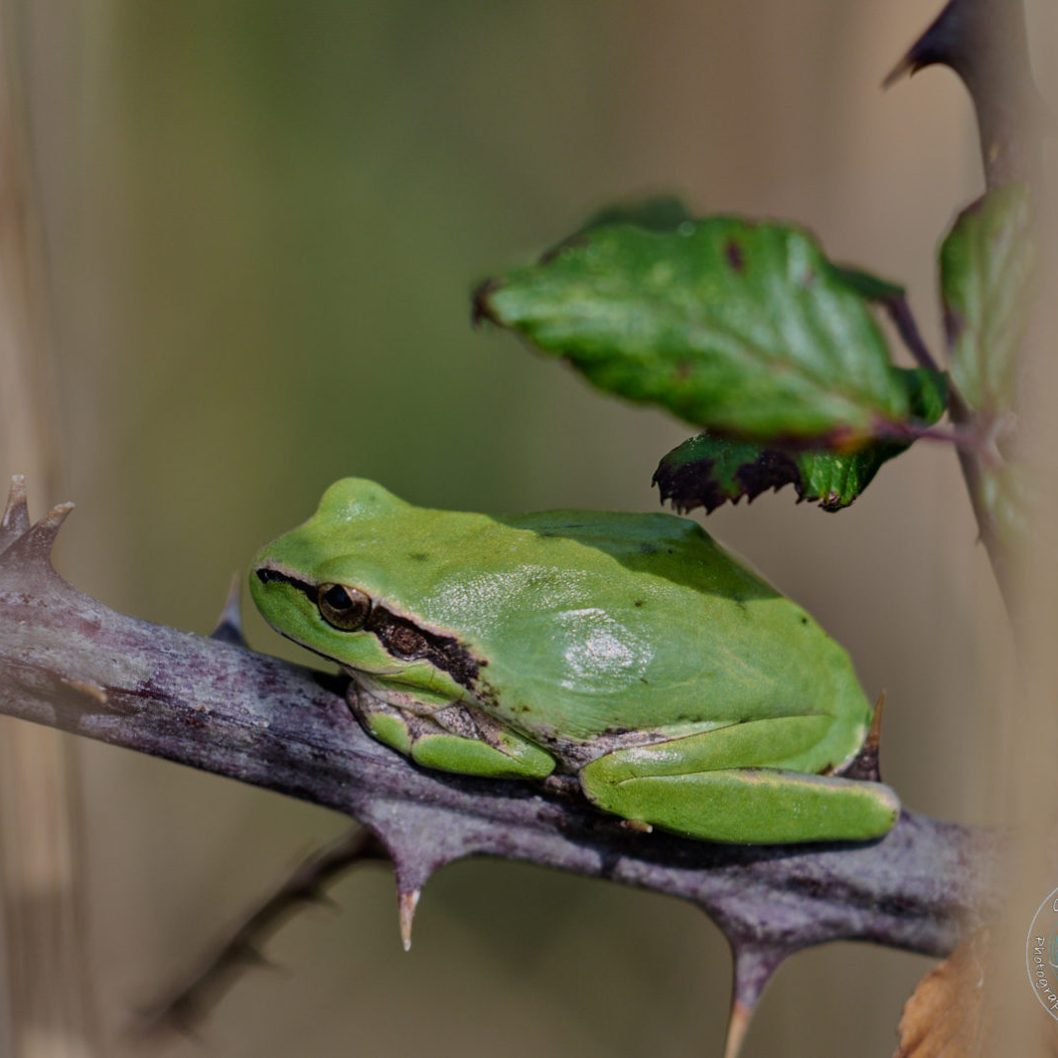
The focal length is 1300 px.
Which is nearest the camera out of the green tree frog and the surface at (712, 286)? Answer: Looks like the surface at (712, 286).
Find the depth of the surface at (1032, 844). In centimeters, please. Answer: I'd say 5.3 cm.
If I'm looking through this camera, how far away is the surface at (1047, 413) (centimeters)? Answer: I'd estimate 5.2 cm.
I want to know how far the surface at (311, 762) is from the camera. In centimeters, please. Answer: About 6.7 cm from the camera.
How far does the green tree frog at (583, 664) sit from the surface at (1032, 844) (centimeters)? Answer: Around 3.2 cm.
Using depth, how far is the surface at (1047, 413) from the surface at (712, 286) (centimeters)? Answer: Just about 1.4 cm.
